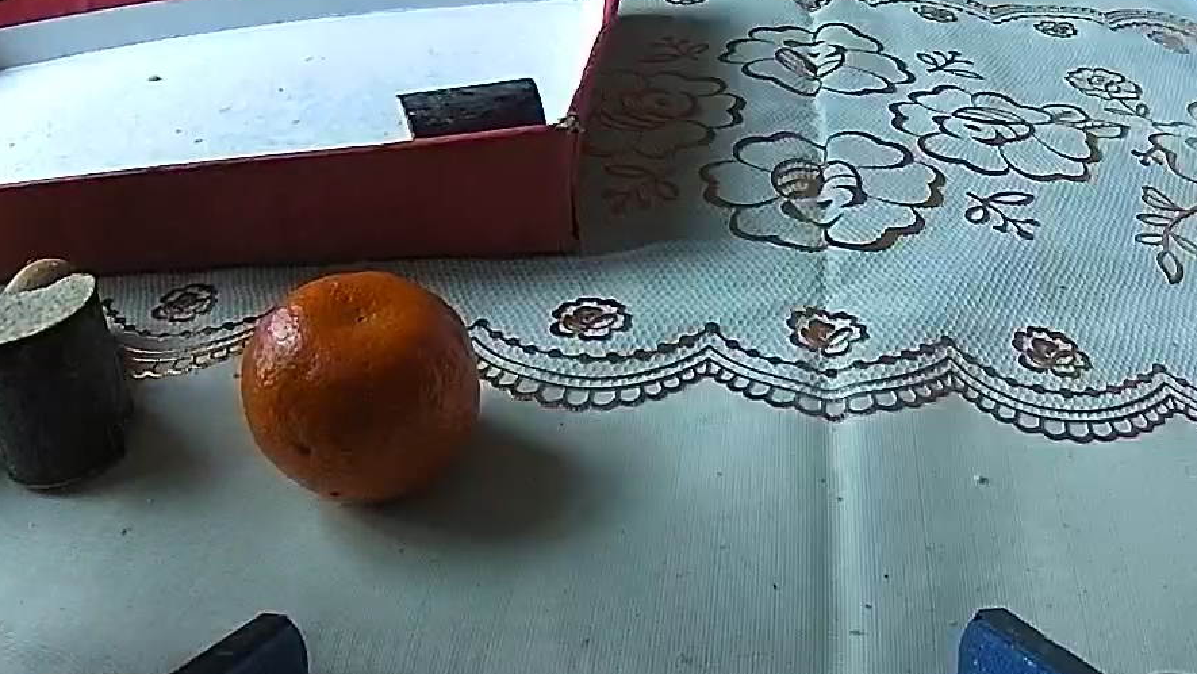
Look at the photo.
Operator: If the small orange @ (361, 376) were nudged toward the picture's centre line, which way would it travel, left or right?
Robot: right
Operator: If the small orange @ (361, 376) were slid sideways to the nearer side edge of the photo, which edge would it reach, left or right?
Robot: left
